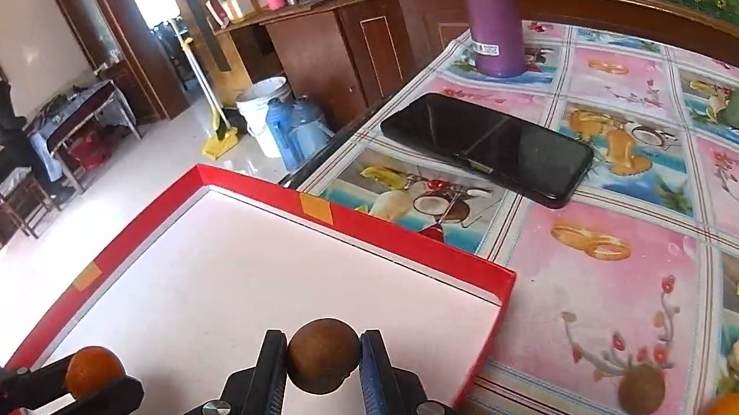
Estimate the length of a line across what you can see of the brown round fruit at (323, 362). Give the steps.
Physical size ≈ 2.6 cm
Endpoints: (323, 318), (323, 394)
Apparent size = 394 - 318 = 76 px
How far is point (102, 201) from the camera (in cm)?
254.4
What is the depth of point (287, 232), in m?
0.247
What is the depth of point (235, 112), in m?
2.211
